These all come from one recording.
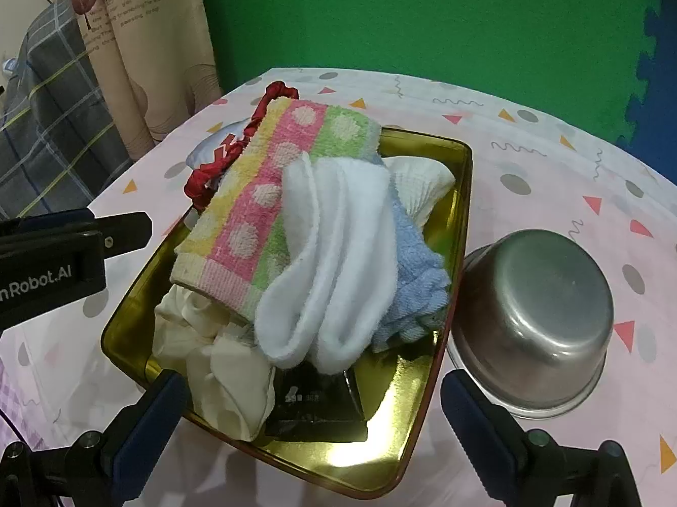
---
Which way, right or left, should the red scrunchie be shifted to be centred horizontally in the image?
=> Right.
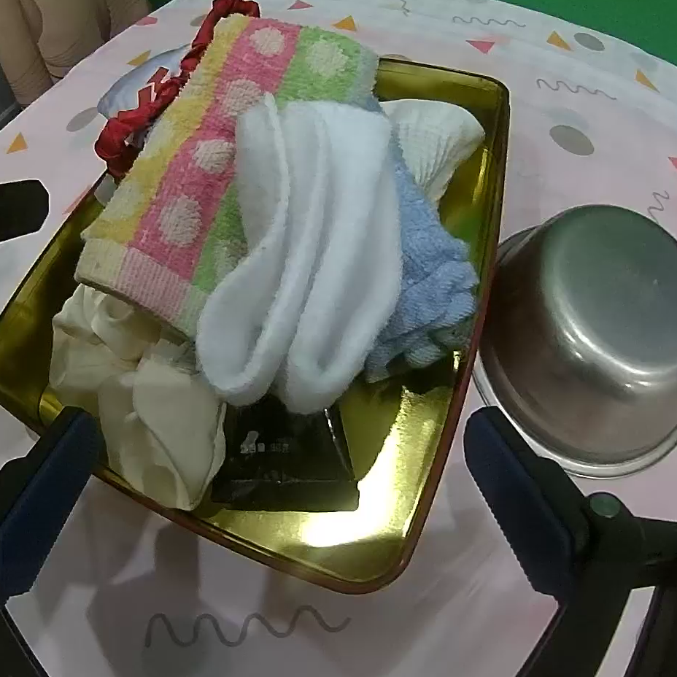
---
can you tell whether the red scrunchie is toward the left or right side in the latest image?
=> Left.
